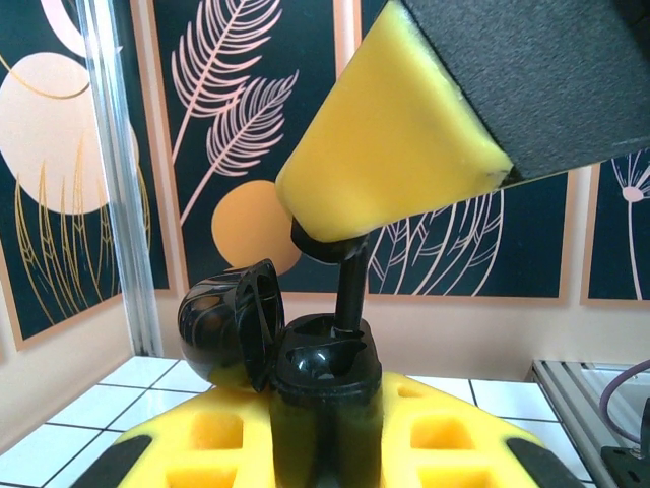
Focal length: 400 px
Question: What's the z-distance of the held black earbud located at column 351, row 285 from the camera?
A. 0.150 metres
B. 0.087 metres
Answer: B.

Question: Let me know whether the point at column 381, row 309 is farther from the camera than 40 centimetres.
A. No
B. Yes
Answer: B.

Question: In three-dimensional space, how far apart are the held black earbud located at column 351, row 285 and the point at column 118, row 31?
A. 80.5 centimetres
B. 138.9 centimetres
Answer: A.

